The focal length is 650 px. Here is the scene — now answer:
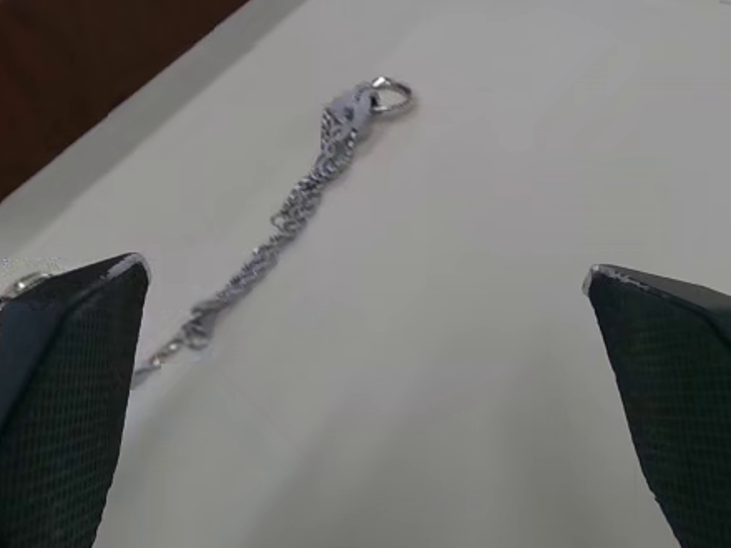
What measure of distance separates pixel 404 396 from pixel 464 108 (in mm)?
97

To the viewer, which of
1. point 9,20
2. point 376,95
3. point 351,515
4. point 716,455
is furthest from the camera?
point 376,95

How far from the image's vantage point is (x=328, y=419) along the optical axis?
135 mm

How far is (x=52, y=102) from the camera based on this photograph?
0.611ft

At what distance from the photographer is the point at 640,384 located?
9.1cm

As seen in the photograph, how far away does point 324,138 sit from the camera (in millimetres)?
187

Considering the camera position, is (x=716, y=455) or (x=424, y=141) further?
(x=424, y=141)

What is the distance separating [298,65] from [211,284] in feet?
0.312

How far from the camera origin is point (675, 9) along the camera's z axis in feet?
0.710

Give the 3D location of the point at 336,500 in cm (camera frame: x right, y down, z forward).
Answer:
(-0.6, 4.2, 12.4)

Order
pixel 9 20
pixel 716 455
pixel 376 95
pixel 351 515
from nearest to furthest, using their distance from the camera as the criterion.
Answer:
1. pixel 716 455
2. pixel 351 515
3. pixel 9 20
4. pixel 376 95

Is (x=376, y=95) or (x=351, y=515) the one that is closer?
(x=351, y=515)

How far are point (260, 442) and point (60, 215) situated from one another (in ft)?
0.310

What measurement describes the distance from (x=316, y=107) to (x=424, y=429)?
112 mm

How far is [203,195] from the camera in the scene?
179mm

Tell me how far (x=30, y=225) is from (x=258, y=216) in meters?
0.066

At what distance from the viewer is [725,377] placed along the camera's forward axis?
73mm

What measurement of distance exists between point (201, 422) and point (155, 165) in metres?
0.088

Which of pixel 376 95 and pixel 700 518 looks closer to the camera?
pixel 700 518

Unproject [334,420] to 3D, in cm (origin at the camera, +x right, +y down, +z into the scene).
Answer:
(-0.6, 3.0, 13.4)

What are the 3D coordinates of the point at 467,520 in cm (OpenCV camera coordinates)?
(1.8, 4.3, 11.8)

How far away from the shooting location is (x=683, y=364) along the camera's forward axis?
8.0 cm

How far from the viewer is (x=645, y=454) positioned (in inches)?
3.57
